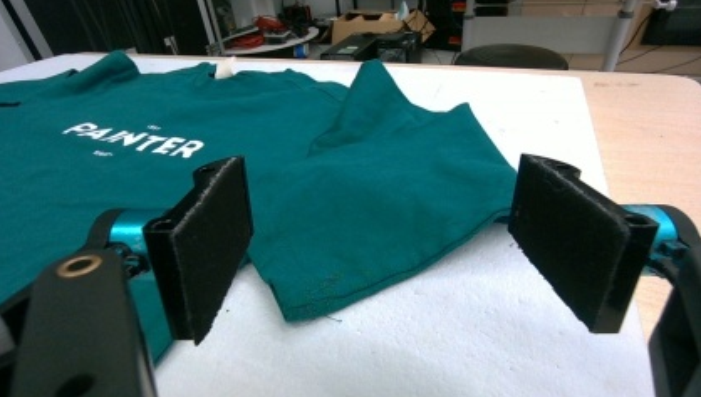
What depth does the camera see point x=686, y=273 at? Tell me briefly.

6.3 cm.

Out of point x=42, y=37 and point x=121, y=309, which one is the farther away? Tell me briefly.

Probably point x=42, y=37.

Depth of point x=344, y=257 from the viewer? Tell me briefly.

About 17.4 cm.

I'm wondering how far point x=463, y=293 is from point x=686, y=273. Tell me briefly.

9.8 cm or so.

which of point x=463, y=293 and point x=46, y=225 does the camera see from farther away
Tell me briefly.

Point x=46, y=225 is the more distant one.

